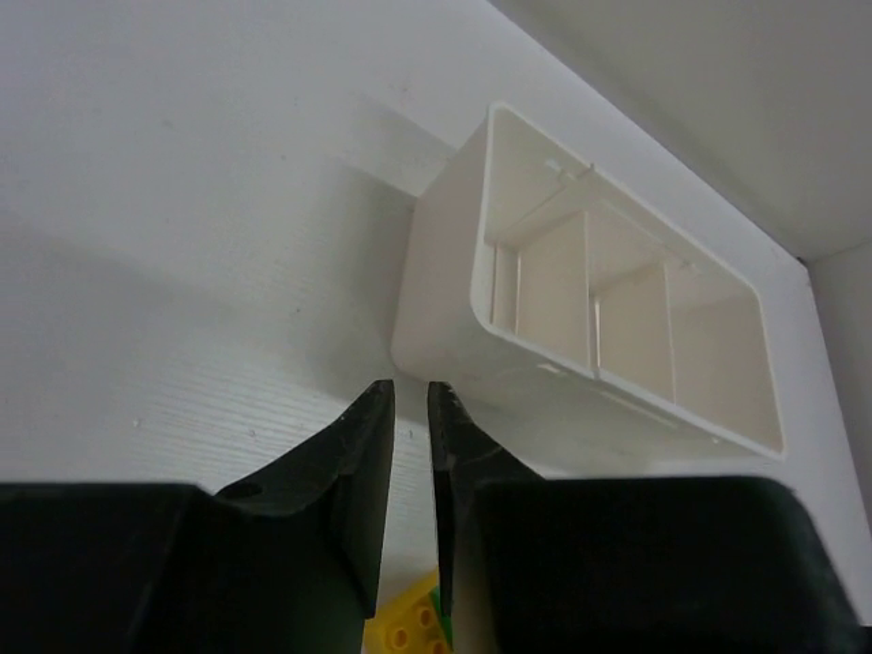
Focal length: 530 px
What's the left-right separation from the fingertips to the yellow lego (inches)?
Answer: Left by 0.4 inches
